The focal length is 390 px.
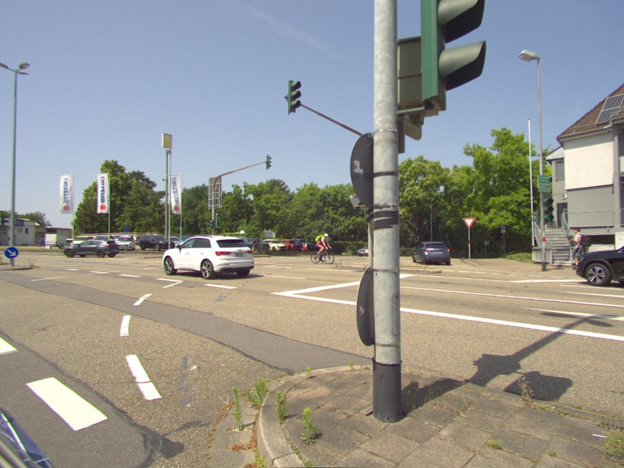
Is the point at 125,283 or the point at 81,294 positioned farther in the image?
the point at 125,283

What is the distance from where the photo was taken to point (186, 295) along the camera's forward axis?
10304mm

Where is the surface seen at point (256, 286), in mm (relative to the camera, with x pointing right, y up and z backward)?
(-1700, -1577, -12024)

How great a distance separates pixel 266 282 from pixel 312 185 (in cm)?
3926

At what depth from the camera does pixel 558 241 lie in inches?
885

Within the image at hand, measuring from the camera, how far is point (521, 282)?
41.0 feet

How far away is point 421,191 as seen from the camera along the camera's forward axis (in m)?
60.2

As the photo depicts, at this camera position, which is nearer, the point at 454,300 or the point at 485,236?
the point at 454,300

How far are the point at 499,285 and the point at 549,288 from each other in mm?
1386

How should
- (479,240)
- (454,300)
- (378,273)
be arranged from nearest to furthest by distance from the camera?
(454,300), (378,273), (479,240)

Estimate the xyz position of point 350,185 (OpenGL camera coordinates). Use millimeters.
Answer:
(5149, 6292, -51872)

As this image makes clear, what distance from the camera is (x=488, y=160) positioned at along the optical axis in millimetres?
32195

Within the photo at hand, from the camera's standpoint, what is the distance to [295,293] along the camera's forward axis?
10.5m

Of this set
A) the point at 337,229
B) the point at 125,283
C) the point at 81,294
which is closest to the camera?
the point at 81,294

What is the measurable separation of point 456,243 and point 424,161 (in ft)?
51.0

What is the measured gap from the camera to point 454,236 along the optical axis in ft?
231

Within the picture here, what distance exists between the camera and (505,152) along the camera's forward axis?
3257cm

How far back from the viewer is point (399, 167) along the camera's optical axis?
2.86m

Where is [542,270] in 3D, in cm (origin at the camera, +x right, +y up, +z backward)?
(1118, -170, -1869)

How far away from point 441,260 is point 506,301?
46.6 feet

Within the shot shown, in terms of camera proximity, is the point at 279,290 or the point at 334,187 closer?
the point at 279,290

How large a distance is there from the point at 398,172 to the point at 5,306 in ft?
32.1

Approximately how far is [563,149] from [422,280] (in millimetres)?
18047
